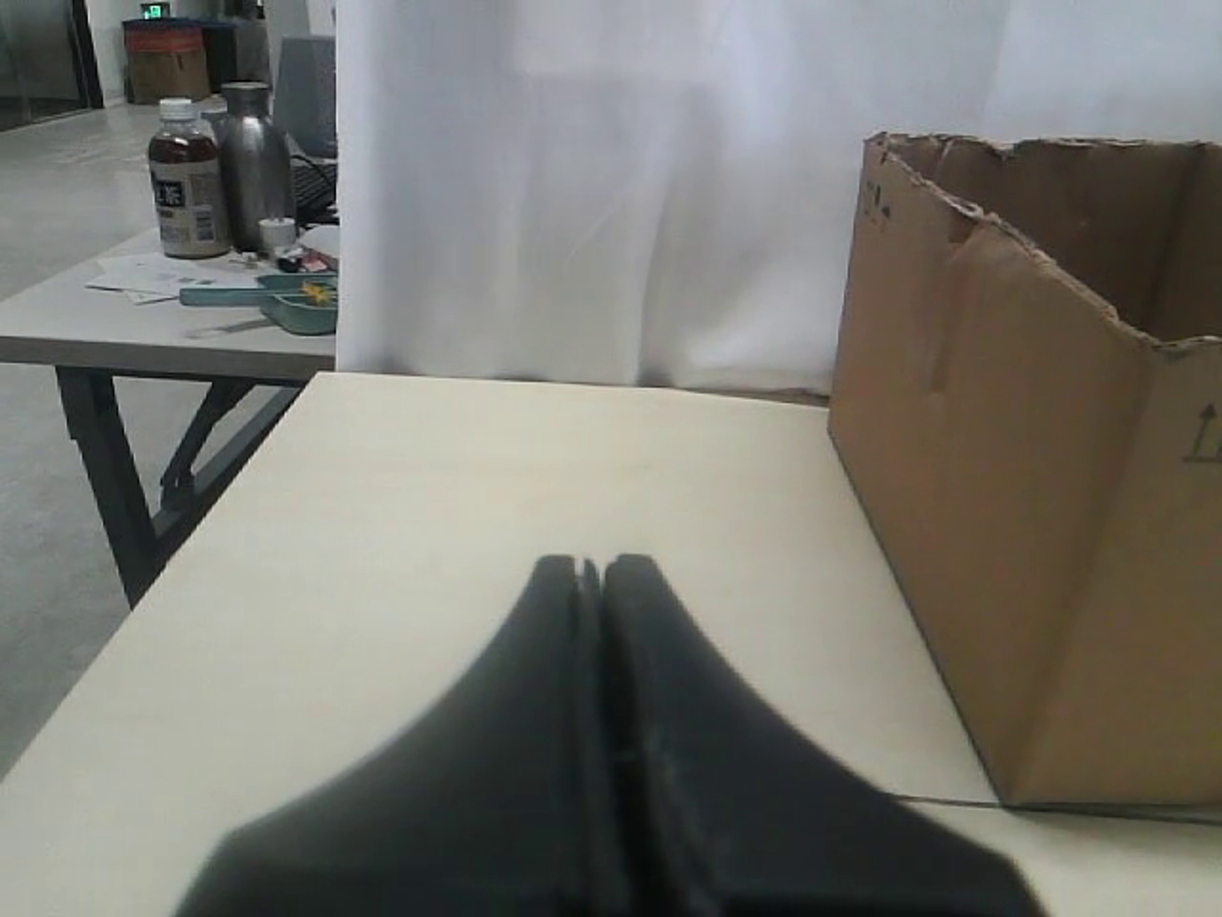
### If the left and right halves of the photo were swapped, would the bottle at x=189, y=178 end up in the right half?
yes

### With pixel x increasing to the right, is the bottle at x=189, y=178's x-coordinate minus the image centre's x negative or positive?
negative

